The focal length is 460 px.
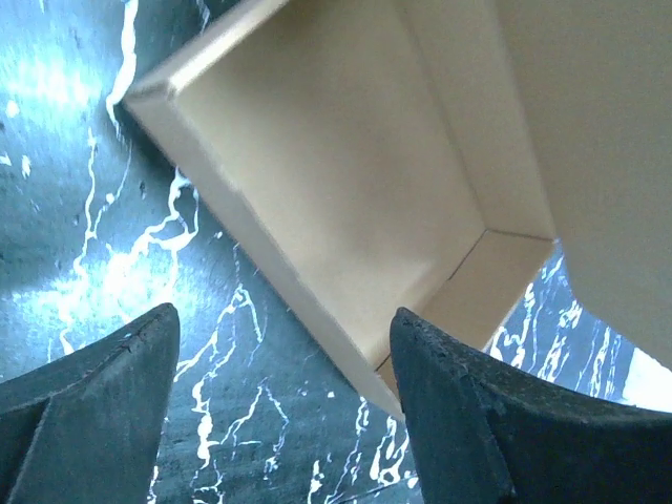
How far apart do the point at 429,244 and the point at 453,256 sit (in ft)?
0.110

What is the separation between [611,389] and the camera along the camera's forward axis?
68.9 centimetres

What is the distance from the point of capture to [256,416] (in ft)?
0.947

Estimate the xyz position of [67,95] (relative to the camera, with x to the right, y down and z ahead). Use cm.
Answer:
(-11.7, -6.9, 18.7)

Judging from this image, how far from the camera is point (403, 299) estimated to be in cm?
35.7

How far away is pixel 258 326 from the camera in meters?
0.276

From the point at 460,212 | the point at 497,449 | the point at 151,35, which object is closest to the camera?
the point at 497,449

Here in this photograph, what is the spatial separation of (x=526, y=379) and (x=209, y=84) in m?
0.202

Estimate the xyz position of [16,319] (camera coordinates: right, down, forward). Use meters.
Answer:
(-0.144, 0.031, 0.190)

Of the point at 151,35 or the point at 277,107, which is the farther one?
the point at 277,107

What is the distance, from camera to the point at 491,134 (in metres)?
0.321

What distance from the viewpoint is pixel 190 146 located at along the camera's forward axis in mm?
184

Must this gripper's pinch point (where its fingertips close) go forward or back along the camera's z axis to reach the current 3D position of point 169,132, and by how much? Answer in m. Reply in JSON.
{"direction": "forward", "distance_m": 0.039}

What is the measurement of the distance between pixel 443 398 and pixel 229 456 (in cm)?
22.5

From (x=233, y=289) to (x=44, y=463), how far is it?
19.7 cm

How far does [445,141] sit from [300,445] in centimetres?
24.6

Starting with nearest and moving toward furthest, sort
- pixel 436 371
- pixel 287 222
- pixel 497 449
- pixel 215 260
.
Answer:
pixel 497 449 < pixel 436 371 < pixel 215 260 < pixel 287 222

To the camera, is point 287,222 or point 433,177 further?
point 433,177

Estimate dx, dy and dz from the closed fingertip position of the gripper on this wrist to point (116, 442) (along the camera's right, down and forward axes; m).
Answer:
(-0.028, 0.021, -0.058)

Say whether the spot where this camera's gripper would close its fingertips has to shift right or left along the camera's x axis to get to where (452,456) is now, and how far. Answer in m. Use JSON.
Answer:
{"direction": "right", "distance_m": 0.041}

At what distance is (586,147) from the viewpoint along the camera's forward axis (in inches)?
10.25

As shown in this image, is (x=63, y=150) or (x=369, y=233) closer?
(x=63, y=150)

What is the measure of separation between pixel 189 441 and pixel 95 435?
201 millimetres

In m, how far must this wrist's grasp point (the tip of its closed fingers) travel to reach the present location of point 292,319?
0.146

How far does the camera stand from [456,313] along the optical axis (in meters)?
0.368

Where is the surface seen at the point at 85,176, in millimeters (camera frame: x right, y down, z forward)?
(-115, -35, 198)

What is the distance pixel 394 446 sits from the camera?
0.390 m
